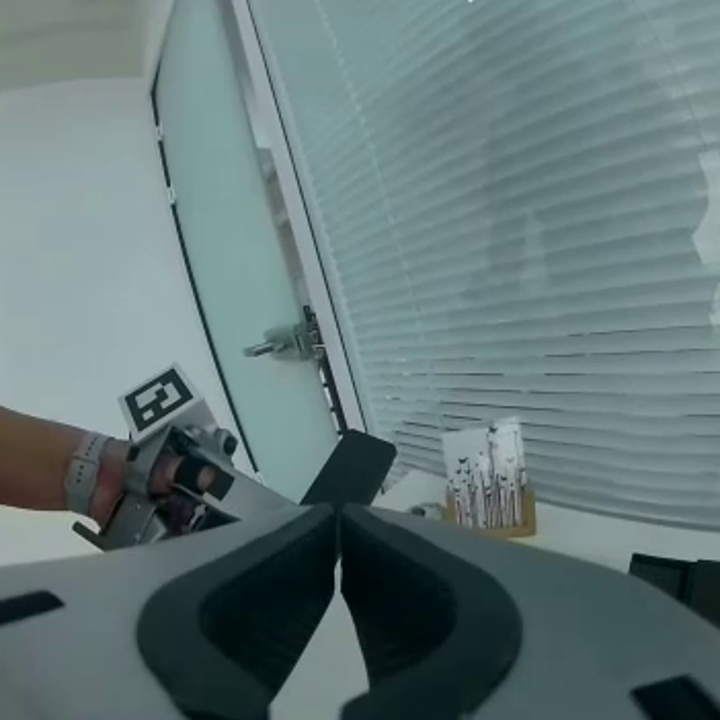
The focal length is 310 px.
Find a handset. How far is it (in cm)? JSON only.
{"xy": [347, 464], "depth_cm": 22.8}
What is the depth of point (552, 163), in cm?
25.0
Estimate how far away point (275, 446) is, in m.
1.025
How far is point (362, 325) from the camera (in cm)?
54.4
